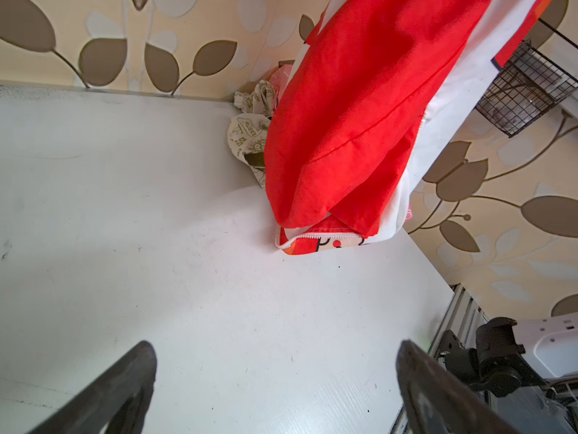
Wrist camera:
(1) the depth at point (432, 27)?
Solution: Roughly 18.4 centimetres
(2) the depth at point (345, 364)?
Solution: Roughly 38.6 centimetres
(3) the depth at point (366, 34)?
Solution: Roughly 19.8 centimetres
(4) the depth at point (155, 405)?
Solution: Roughly 24.5 centimetres
(5) the depth at point (320, 349)?
Solution: Roughly 37.7 centimetres
